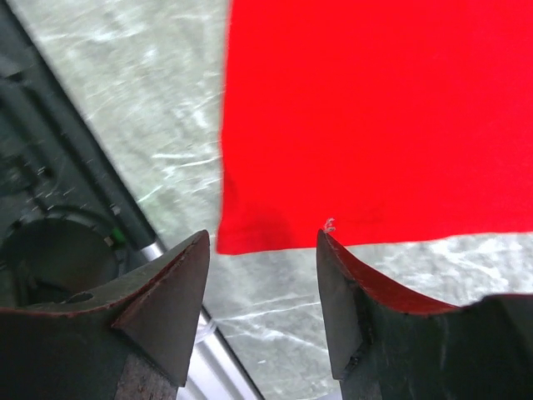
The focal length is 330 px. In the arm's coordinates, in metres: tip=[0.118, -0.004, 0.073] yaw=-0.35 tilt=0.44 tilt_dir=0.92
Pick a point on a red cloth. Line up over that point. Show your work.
Red cloth: at (378, 116)
Where the gripper would land: (251, 180)
Error right in the picture ~ 0.081 m
Error up in the picture ~ 0.038 m
Picture right, in the arm's axes = (cos(yaw), sin(yaw)) = (cos(-0.35), sin(-0.35)) = (0.939, -0.343)
Picture up, in the arm's axes = (-sin(yaw), cos(yaw)) = (0.343, 0.939)
Move = error right * picture right + error up * picture up = 0.081 * (0.939, -0.343) + 0.038 * (0.343, 0.939) = (0.089, 0.008) m
Goal = tip + move = (0.118, -0.004) + (0.089, 0.008) = (0.207, 0.004) m
Distance to move = sqrt(0.089**2 + 0.008**2) = 0.089 m
Lined up already (within 0.02 m)? 0.089 >= 0.02, so no
